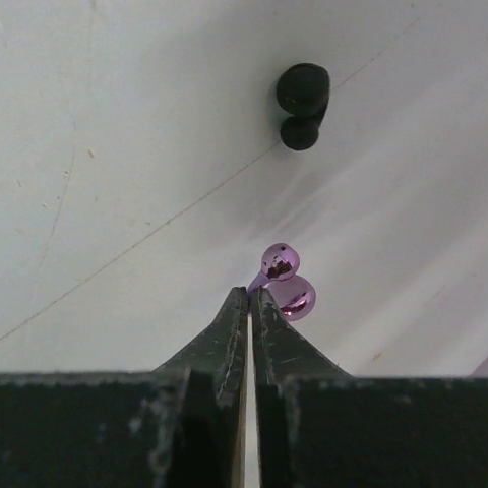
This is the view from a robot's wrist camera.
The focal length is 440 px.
How long is it, the black earbud seen at (303, 86)?
[A] 1.2 cm
[B] 5.7 cm
[C] 0.6 cm
[D] 2.7 cm
Answer: D
Estimate, in the real 3D scene, the distance from the lilac earbud seen at (294, 294) to the black earbud seen at (303, 86).
[A] 10.2 cm
[B] 6.7 cm
Answer: B
